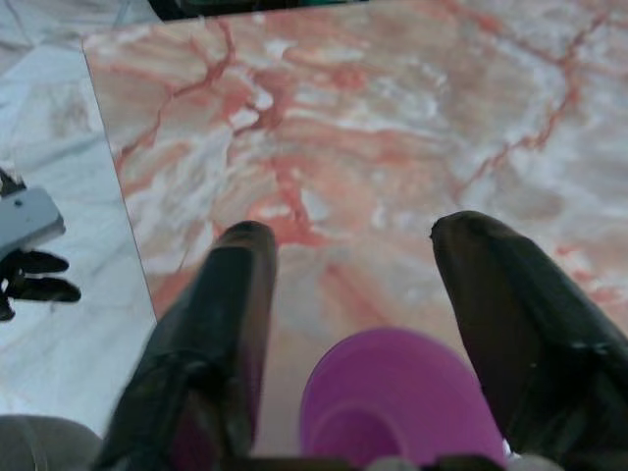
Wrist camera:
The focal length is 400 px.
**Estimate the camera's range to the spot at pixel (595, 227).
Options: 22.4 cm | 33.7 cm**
33.7 cm

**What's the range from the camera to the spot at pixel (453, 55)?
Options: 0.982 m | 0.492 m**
0.492 m

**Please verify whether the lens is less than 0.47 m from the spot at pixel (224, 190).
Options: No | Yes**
Yes

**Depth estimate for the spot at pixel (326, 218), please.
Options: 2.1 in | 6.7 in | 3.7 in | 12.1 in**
12.1 in

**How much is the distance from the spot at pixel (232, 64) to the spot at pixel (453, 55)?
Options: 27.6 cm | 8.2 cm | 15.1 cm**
27.6 cm

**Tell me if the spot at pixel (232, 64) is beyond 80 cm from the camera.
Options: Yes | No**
No

